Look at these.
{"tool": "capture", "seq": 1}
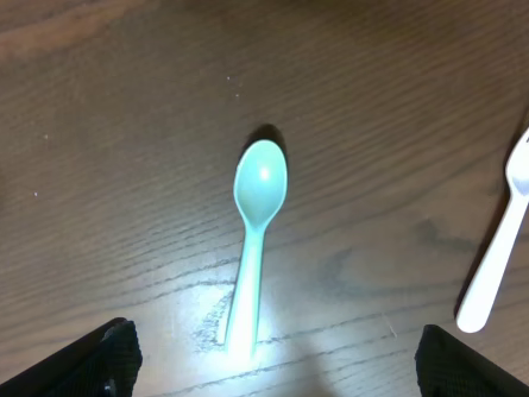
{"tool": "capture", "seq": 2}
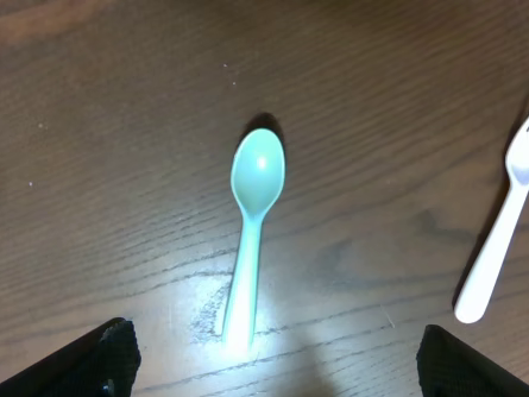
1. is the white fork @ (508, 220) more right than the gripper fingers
Yes.
